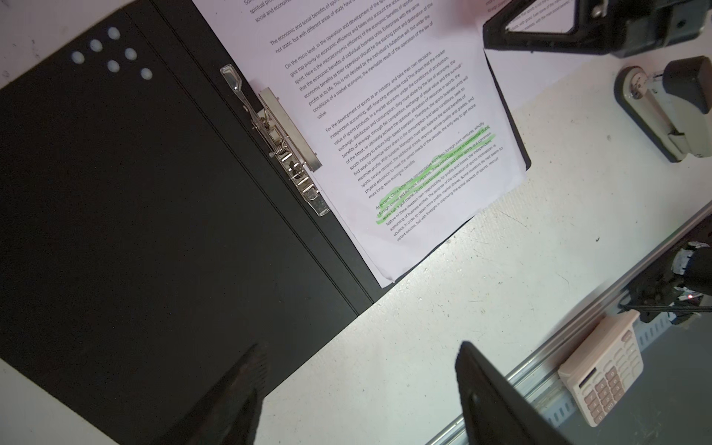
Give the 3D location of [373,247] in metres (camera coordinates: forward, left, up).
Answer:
(0.255, -0.017, -0.026)

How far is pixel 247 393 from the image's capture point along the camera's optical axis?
7.9 centimetres

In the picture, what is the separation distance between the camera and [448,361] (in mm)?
304

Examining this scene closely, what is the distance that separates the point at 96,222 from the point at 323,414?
0.889 feet

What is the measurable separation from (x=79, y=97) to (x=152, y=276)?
0.136 metres

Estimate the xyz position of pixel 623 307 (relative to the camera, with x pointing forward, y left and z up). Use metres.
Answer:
(0.363, -0.389, -0.120)

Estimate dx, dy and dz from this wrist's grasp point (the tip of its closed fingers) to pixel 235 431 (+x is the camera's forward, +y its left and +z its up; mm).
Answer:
(-16, 37, -11)

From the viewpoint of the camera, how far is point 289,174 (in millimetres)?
223

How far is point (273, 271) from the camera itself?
0.236 m

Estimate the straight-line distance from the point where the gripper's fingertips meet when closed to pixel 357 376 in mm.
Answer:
214

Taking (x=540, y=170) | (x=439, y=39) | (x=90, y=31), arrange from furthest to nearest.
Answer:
(x=540, y=170) → (x=439, y=39) → (x=90, y=31)

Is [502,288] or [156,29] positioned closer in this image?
[156,29]

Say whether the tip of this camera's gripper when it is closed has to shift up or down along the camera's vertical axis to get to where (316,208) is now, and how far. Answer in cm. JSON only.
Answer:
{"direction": "up", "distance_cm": 6.0}

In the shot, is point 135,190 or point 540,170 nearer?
point 135,190

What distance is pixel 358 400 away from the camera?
281mm

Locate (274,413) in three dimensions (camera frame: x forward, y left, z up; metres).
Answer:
(0.259, 0.086, -0.189)

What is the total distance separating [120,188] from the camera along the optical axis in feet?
0.648

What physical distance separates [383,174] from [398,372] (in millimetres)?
212

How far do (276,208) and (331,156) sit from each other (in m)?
0.068

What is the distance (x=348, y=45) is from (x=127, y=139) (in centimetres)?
19.4

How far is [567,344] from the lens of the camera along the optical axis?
0.349m

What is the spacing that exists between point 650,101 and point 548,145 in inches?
5.70

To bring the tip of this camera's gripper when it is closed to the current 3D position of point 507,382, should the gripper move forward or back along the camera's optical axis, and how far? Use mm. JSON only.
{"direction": "back", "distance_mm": 20}

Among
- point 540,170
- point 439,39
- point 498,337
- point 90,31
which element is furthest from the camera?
point 498,337

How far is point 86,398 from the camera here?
21.4 cm

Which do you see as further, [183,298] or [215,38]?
[183,298]

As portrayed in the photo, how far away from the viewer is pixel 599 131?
0.308m
